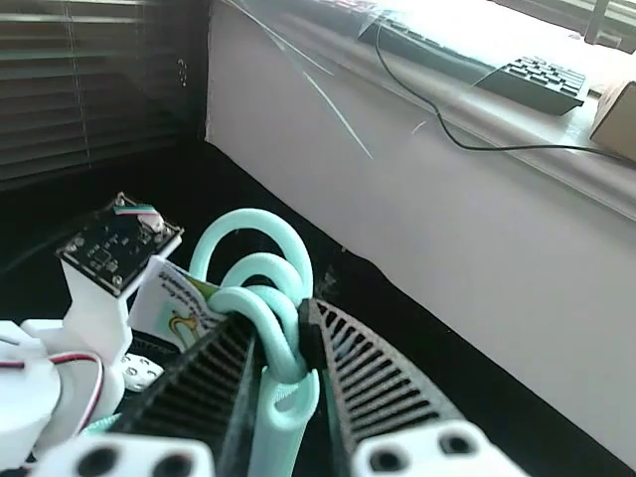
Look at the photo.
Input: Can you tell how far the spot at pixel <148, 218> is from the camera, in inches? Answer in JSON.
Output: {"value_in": 7.8}
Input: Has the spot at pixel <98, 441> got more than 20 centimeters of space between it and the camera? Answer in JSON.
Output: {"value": false}
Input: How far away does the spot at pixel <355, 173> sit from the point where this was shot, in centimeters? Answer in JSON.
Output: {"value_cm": 55.5}
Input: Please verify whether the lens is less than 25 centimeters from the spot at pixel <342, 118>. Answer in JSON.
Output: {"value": false}
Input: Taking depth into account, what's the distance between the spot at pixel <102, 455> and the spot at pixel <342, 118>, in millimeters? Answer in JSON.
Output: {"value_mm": 495}
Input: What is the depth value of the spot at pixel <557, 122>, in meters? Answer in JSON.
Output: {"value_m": 0.393}
